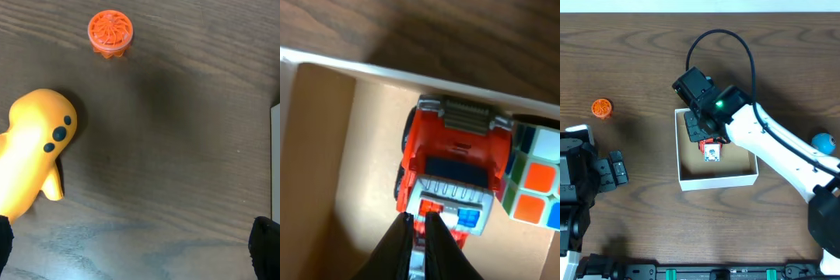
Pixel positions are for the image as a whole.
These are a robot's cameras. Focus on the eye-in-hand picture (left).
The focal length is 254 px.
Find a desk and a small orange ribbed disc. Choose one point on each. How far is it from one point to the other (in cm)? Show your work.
Desk: pixel (188, 116), depth ≈ 29.5 cm
Small orange ribbed disc: pixel (110, 33), depth ≈ 28.6 cm
Difference in the image plane ≈ 13.0 cm
Depth difference = 29.5 - 28.6 = 0.9 cm
Total distance = sqrt(difference in the image plane^2 + depth difference^2) = sqrt(13.0^2 + 0.9^2) = 13.0 cm
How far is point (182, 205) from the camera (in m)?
0.272
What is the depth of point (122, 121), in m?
0.289
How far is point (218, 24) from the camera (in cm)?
32.6
